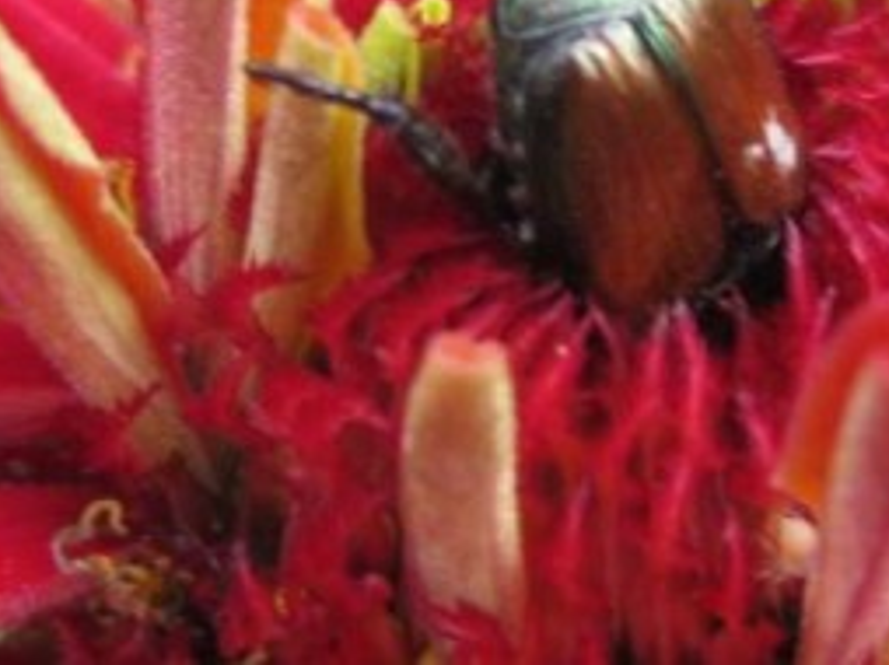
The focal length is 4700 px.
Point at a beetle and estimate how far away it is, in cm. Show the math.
Position in the image: (621, 117)
Edge pixels: (250, 68), (782, 215)
Apparent size = sqrt((782 - 250)**2 + (215 - 68)**2) = 552 px
Actual size ~ 1.5 cm
Distance = focal length * actual size / apparent size = 4700 * 1.5 / 552 = 12.8 cm
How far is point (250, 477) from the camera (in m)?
0.130
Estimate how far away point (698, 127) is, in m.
0.124
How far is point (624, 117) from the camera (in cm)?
12.4
